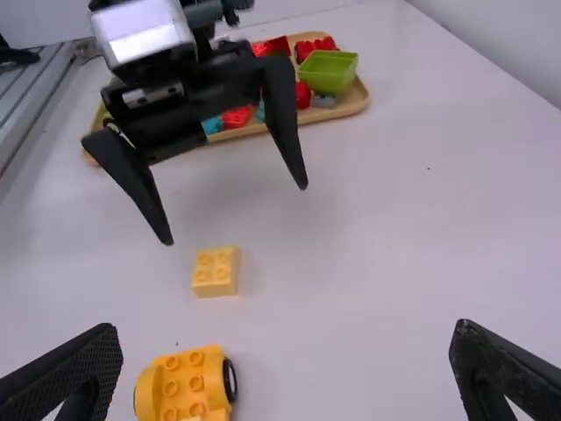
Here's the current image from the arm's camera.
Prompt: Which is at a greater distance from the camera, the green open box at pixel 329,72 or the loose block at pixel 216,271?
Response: green open box

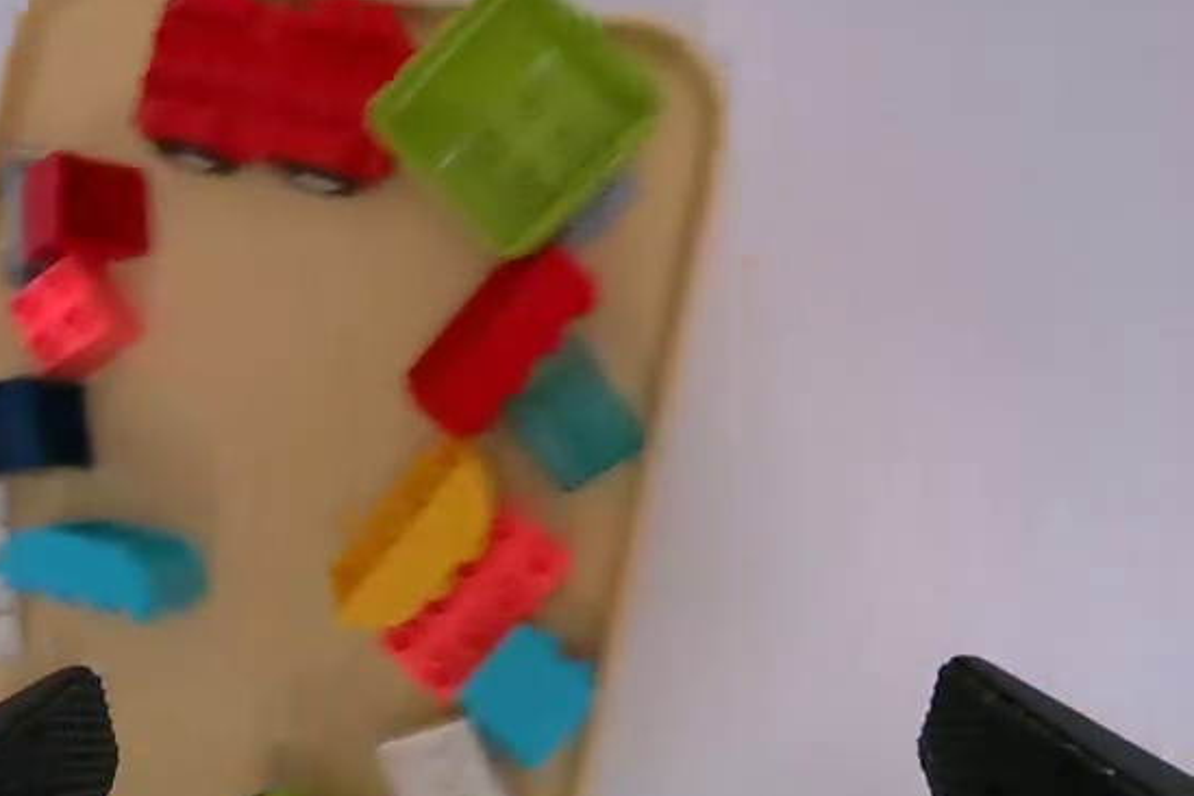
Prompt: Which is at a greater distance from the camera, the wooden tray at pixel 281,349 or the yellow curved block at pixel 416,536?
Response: wooden tray

